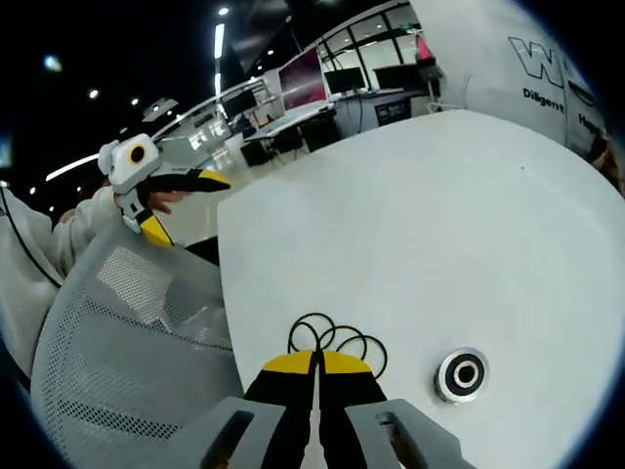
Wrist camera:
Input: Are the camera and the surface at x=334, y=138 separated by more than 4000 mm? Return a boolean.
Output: False
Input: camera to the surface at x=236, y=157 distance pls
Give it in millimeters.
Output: Approx. 3407 mm
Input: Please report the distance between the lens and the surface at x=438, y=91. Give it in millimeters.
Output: Approx. 1467 mm
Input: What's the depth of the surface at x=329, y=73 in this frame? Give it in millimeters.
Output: Approx. 1781 mm
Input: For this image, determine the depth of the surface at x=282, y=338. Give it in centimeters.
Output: Approx. 18.2 cm
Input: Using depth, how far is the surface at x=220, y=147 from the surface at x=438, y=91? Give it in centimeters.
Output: Approx. 456.0 cm
